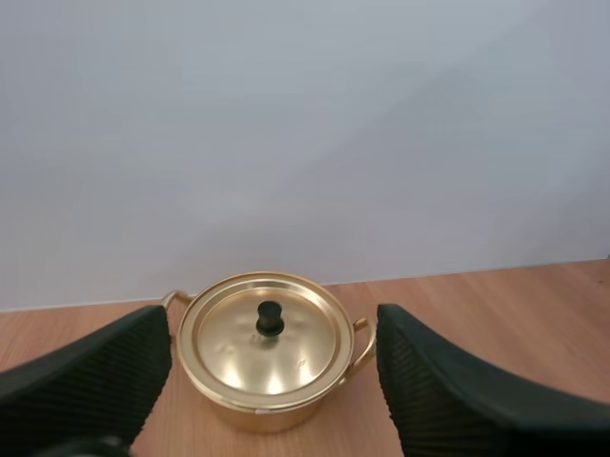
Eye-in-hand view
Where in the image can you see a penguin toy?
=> No penguin toy in view, so I can't say.
Pixel (x=103, y=369) closer than pixel (x=538, y=303)?
=> Yes.
The pot at (x=266, y=350): less than 80cm from camera?
=> Yes.
